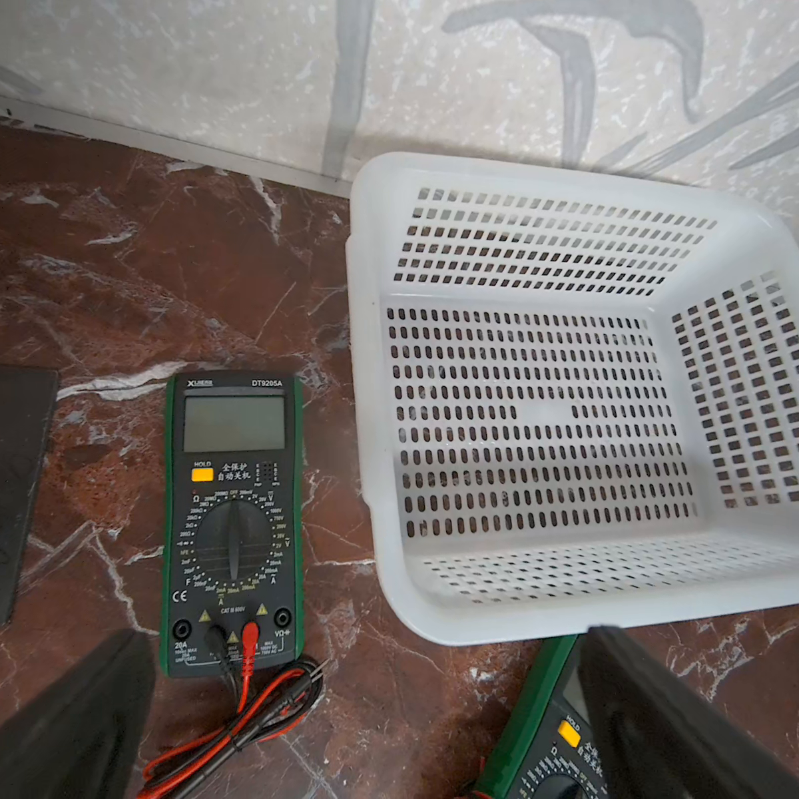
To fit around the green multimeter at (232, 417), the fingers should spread 7.9 centimetres.
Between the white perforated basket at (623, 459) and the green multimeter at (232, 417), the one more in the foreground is the green multimeter.
